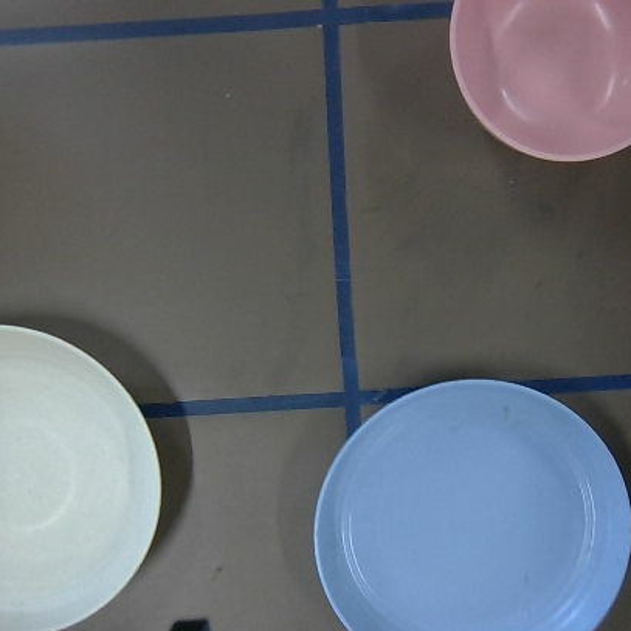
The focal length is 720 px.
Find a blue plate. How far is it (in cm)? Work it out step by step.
Location: (475, 520)
Opposite edges: (332, 603), (615, 462)
Span in pixels = √((615 - 332)² + (603 - 462)²) = 316 px
Actual span ≈ 20.4 cm
Depth = focal length × actual span / span in pixels = 720 × 20.4 / 316 = 46.5 cm
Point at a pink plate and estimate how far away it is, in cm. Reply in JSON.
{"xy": [565, 78], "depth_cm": 44.9}
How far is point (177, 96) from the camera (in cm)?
45.7
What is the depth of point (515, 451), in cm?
47.3
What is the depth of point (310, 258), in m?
0.466
